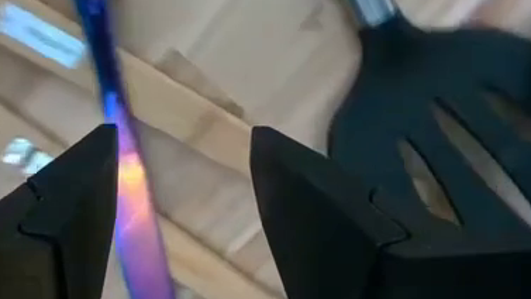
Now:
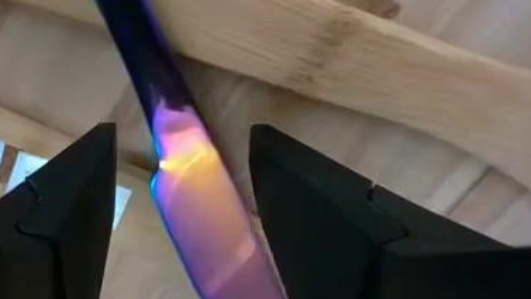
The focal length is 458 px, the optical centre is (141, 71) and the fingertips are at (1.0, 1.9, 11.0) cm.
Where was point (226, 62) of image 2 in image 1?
[156, 125]
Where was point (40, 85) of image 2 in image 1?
[56, 117]
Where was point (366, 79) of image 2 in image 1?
[224, 146]
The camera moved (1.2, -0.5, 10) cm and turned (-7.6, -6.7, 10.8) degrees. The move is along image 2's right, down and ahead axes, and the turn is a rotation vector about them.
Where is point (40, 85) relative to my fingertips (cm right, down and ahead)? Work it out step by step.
In image 1: (56, 117)
Lens distortion: small
Without the rotation = (56, 117) rotated by (7.6, 6.7, -10.8) degrees = (115, 66)
Parallax in x = 115 - 40 = 75 px
Pixels from centre = 115 - 141 = -26 px
Depth = (focal length * move right - pixels from centre * move ahead) / parallax = (458 * 1.2 - (-26) * 10) / 75 = (549.6 - (-260)) / 75 = 809.6 / 75 = 10.8 cm
Right of the camera = (x - centre x) * depth / focal length = (40 - 141) * 10.8 / 458 = -2.4 cm
Down from the camera = (y - centre y) * depth / focal length = (85 - 71) * 10.8 / 458 = 0.3 cm
Offset = (right, down, depth) - fingertips = (-2.4, 0.3, 10.8) - (1.0, 1.9, 11.0) = (-3.4, -1.6, -0.2) cm
Is that point where the fingertips would close? maybe
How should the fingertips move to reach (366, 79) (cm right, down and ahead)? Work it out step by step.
In image 1: (224, 146)
Lens distortion: small
Without the rotation = (224, 146) rotated by (7.6, 6.7, -10.8) degrees = (287, 64)
Parallax in x = 287 - 366 = -79 px
Pixels from centre = 287 - 141 = 146 px
Depth = (focal length * move right - pixels from centre * move ahead) / parallax = (458 * 1.2 - 146 * 10) / (-79) = (549.6 - 1460) / (-79) = -910.4 / (-79) = 11.5 cm
Right of the camera = (x - centre x) * depth / focal length = (366 - 141) * 11.5 / 458 = 5.6 cm
Down from the camera = (y - centre y) * depth / focal length = (79 - 71) * 11.5 / 458 = 0.2 cm
Offset = (right, down, depth) - fingertips = (5.6, 0.2, 11.5) - (1.0, 1.9, 11.0) = (4.6, -1.7, 0.5) cm
Is that point where the fingertips would close? maybe
